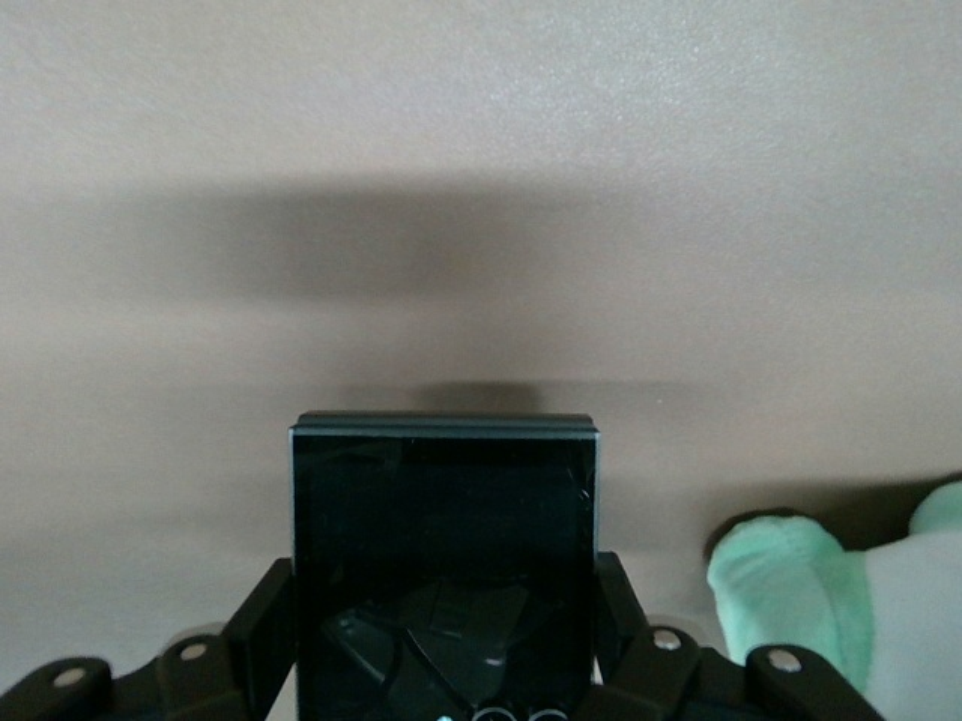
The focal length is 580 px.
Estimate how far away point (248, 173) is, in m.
0.15
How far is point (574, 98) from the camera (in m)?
0.14
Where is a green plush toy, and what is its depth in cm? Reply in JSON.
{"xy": [880, 609], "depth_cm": 13.6}
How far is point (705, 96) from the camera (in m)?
0.14
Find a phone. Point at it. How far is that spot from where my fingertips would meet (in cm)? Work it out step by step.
Where the fingertips would meet: at (446, 574), depth ≈ 16.4 cm
Phone: at (445, 529), depth ≈ 13.6 cm
Forward = object depth - fingertip depth = 13.6 - 16.4 = -2.8 cm
Right of the fingertips ≈ 0.2 cm
Down from the fingertips ≈ -2.1 cm
Straight-line distance = sqrt(forward^2 + right^2 + down^2) = sqrt((-2.8)^2 + 0.2^2 + (-2.1)^2) = 3.5 cm
